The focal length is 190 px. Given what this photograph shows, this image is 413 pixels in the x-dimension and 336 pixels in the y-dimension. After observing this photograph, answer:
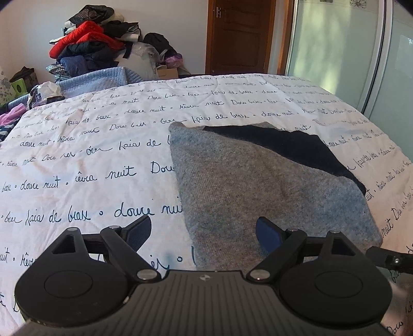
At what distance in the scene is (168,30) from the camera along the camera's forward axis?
1771mm

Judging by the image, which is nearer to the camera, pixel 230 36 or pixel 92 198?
pixel 92 198

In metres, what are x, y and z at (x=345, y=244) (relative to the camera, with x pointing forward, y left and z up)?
(0.070, -0.069, -0.035)

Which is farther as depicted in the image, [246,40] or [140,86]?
[246,40]

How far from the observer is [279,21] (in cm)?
178.7

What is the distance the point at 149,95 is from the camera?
467 millimetres

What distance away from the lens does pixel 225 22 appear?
1823mm

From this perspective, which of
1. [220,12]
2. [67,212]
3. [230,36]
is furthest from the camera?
[230,36]

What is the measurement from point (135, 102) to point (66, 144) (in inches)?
7.96

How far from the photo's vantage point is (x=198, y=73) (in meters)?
2.26

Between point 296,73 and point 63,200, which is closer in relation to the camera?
point 63,200

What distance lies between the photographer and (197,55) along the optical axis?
208.3cm

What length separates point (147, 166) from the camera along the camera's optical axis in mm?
271

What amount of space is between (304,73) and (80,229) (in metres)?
1.50

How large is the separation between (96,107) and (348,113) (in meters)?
0.74

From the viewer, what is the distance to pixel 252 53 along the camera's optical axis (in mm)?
2189

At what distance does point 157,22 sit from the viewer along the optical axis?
166.3 cm

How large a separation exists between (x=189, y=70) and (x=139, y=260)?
2518 mm

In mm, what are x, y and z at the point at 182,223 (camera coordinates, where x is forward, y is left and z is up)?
(205, 23, -54)

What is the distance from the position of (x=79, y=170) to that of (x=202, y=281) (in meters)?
0.29

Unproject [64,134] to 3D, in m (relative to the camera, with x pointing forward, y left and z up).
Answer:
(0.336, 0.307, 0.087)

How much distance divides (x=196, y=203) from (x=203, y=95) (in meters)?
0.35

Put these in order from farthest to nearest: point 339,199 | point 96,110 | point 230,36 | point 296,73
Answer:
point 230,36, point 296,73, point 96,110, point 339,199
